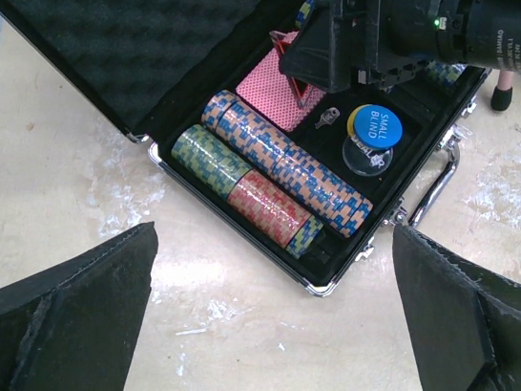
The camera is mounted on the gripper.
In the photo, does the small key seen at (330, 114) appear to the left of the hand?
nope

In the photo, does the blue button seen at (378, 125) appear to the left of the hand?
nope

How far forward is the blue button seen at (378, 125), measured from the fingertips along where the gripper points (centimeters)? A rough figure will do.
22

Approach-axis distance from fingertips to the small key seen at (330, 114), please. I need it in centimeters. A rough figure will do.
24

